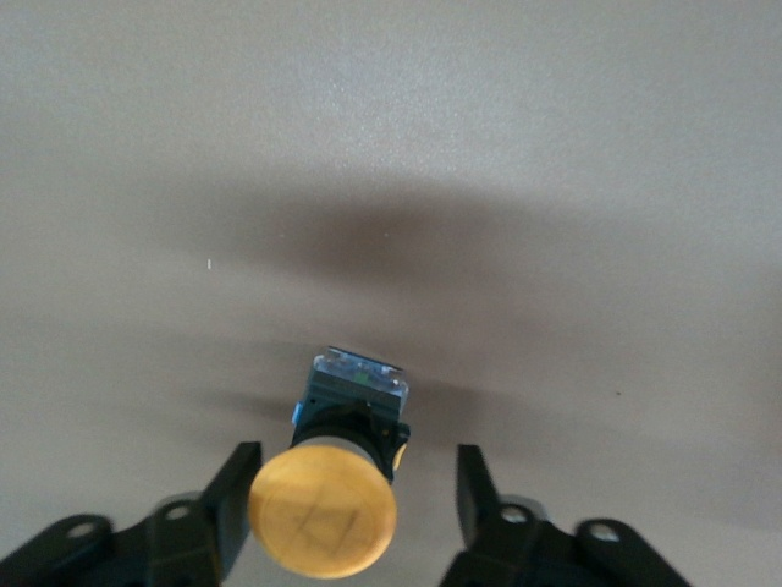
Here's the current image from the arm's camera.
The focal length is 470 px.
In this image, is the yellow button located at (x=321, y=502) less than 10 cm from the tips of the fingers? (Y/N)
Y
